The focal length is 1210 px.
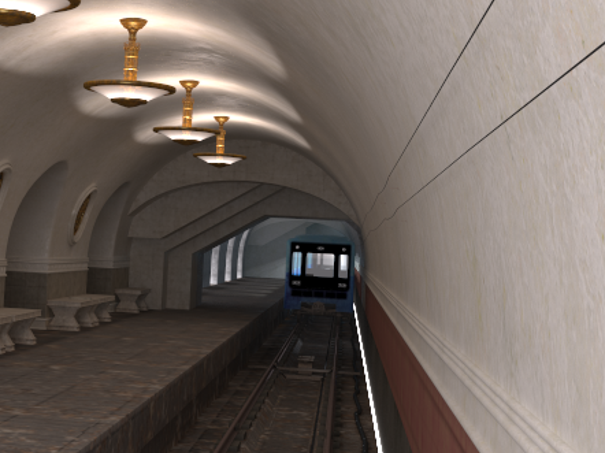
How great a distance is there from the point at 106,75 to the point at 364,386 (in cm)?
1061

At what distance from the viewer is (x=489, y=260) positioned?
4014 mm

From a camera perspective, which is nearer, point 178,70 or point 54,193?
point 178,70

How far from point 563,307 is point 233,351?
20004mm

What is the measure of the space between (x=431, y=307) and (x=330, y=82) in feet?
12.3

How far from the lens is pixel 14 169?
17.1 meters

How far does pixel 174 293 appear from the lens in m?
29.8

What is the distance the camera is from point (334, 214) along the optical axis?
29.7 metres

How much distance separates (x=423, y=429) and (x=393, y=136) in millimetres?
1757

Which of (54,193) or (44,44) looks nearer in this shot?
(44,44)

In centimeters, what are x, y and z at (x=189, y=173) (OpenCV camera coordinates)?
(-255, -120, 2736)

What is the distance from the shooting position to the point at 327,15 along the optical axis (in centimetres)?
718

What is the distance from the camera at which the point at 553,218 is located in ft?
8.90

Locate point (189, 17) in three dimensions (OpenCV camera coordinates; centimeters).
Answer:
(-115, -215, 1233)

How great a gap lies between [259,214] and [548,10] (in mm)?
27513

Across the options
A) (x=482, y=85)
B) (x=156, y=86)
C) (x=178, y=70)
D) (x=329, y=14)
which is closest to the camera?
(x=482, y=85)

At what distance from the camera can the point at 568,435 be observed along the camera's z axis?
277cm

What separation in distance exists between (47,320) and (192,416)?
4353 mm

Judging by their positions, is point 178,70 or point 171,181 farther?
point 171,181

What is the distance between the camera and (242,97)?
1901 cm

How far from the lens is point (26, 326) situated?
1787 cm

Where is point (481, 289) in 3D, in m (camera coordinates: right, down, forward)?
(0.61, 0.22, 4.36)

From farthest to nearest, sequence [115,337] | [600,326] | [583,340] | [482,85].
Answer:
[115,337] → [482,85] → [583,340] → [600,326]
